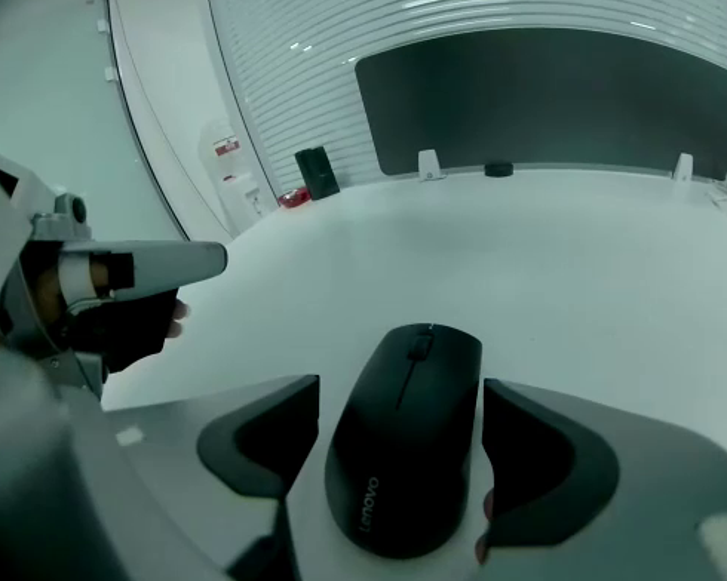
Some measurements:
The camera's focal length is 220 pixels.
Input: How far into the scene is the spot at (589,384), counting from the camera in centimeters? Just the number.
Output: 8.0
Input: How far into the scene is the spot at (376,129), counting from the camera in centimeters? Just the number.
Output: 37.2
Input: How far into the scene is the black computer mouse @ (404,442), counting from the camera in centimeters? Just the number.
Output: 8.2
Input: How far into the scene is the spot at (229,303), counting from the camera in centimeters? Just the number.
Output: 27.7
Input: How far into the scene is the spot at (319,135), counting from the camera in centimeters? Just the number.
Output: 46.1
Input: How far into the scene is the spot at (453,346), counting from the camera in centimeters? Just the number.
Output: 10.7
